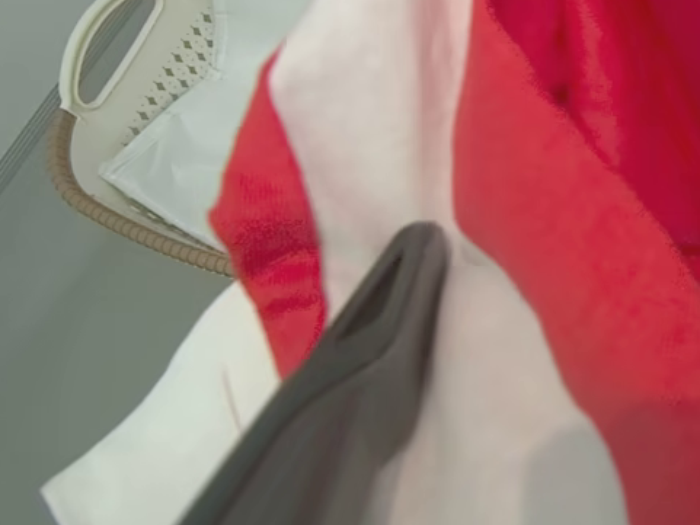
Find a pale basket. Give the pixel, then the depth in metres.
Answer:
(131, 44), 0.601 metres

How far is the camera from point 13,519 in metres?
0.597

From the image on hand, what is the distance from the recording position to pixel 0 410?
63.3 cm

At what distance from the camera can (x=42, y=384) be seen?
0.625 m

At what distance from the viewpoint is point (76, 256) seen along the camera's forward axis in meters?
0.653

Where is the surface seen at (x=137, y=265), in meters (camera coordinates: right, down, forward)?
(-0.159, 0.001, 0.625)

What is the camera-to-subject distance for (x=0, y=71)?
0.627 metres

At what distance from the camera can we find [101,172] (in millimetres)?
563

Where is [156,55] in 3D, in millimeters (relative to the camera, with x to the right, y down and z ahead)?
(-141, -157, 587)

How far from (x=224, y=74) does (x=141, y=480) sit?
495mm

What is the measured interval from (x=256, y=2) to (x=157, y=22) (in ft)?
0.237

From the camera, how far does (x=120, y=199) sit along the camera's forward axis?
548mm

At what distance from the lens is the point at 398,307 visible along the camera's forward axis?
0.087 meters
